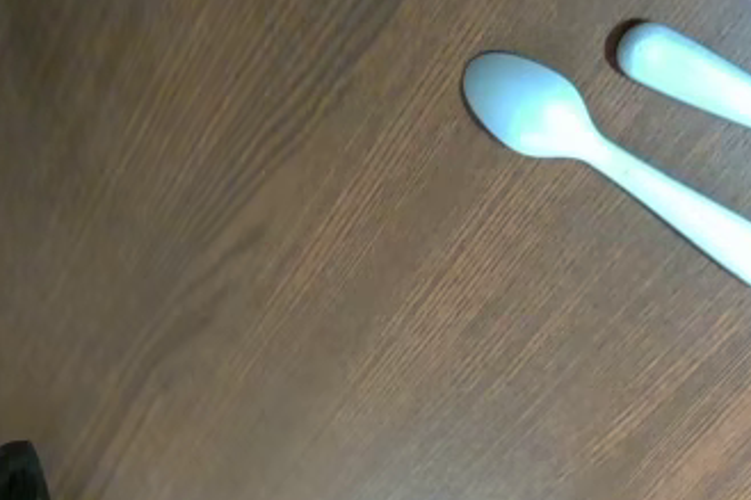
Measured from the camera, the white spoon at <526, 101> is 28 cm away.
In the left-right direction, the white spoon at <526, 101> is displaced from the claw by 4 cm to the right.
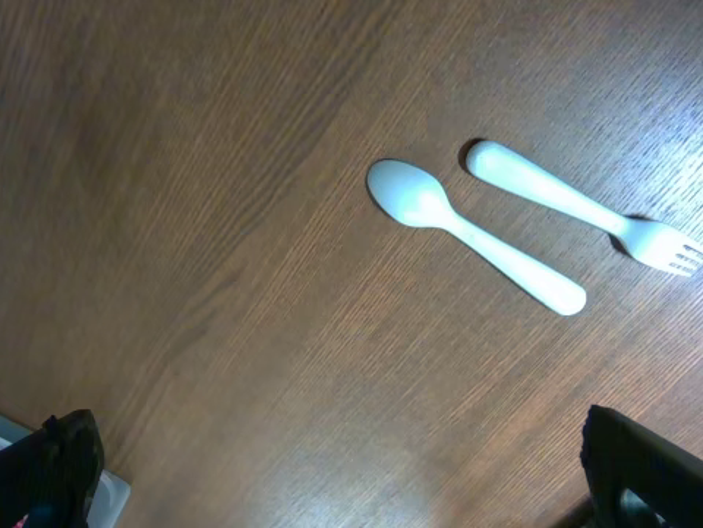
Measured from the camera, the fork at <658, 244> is 28 cm away.
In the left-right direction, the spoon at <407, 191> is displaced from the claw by 5 cm to the right.
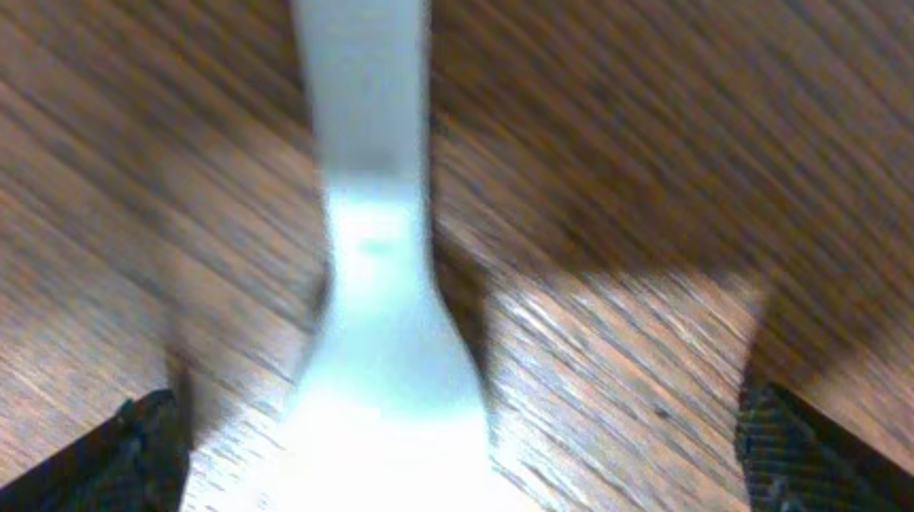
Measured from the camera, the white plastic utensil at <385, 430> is 9 cm away.
